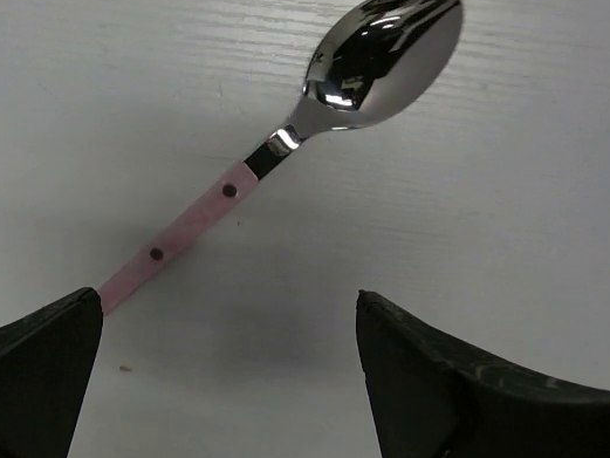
| the handle located at 240,180 left/right from fingers | Right 0.4 cm. |
| the small spoon located at 385,52 left or right of hand | Right. |
| gripper approach offset of the handle located at 240,180 | 6.6 cm. |
| fingertip approach distance the small spoon located at 385,52 | 7.4 cm. |
